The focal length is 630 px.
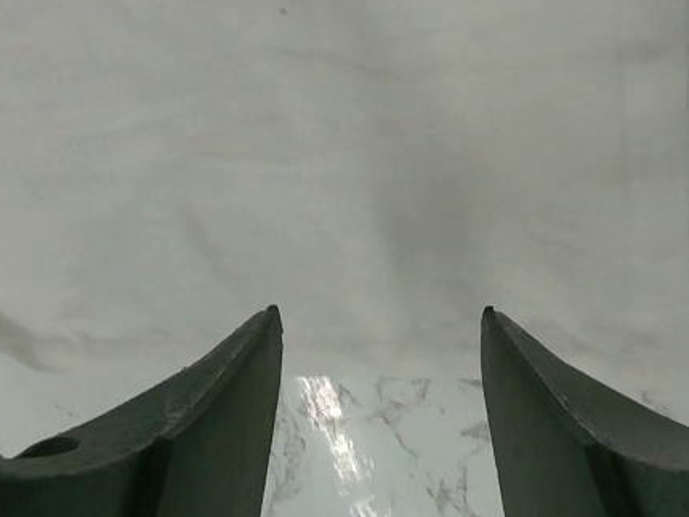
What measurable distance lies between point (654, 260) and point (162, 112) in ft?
0.59

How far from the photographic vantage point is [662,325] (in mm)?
207

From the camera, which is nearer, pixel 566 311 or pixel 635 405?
pixel 635 405

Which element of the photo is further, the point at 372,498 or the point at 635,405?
the point at 372,498

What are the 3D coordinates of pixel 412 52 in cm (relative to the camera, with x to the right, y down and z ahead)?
(2.3, -7.0, 20.8)

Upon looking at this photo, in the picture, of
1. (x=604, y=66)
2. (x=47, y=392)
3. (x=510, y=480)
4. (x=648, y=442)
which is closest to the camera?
(x=648, y=442)

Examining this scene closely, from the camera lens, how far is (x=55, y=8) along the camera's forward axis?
227mm

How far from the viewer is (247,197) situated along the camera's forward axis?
0.23m

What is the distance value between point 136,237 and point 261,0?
0.315ft

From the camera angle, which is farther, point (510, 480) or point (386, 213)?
point (386, 213)

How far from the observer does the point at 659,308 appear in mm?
206

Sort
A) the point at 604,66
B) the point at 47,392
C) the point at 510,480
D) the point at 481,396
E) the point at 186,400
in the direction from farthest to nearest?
the point at 47,392
the point at 481,396
the point at 604,66
the point at 510,480
the point at 186,400

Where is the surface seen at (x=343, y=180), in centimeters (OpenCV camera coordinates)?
(0.0, -2.7, 21.8)

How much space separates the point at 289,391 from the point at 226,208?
0.231 ft

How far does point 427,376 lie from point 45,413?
150mm

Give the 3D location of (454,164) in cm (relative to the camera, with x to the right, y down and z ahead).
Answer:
(3.8, -3.2, 21.1)

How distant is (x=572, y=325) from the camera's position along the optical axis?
212mm

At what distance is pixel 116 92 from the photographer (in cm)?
22.8

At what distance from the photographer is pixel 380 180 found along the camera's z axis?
21.6 centimetres

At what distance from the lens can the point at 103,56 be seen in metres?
0.23

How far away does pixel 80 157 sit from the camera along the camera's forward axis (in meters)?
0.23

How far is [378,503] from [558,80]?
0.16m

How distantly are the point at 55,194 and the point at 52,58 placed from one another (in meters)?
0.05
